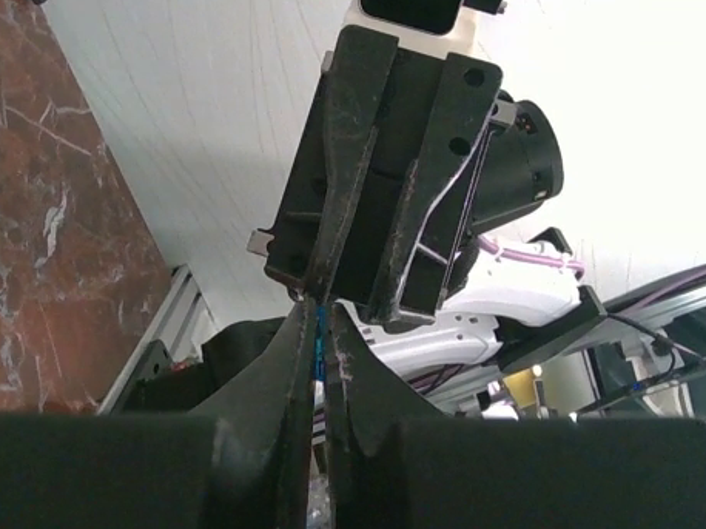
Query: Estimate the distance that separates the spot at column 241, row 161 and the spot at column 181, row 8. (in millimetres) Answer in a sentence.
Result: In the real scene, the spot at column 241, row 161 and the spot at column 181, row 8 are separated by 196 mm, point to point.
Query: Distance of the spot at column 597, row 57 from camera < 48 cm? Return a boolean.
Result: false
